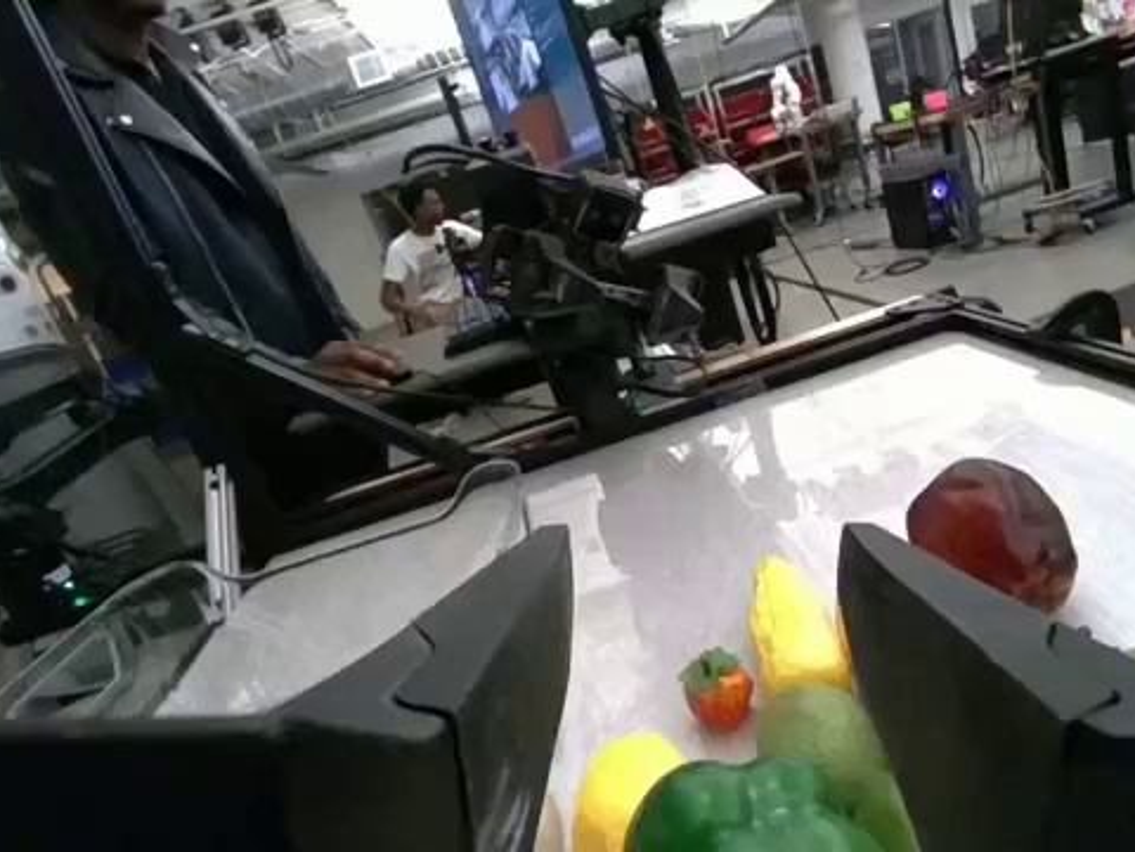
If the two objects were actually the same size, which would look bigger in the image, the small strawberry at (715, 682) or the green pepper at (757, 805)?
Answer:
The green pepper.
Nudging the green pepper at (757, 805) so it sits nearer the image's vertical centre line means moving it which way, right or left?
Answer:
Left.
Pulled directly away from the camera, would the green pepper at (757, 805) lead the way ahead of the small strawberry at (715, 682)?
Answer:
No.
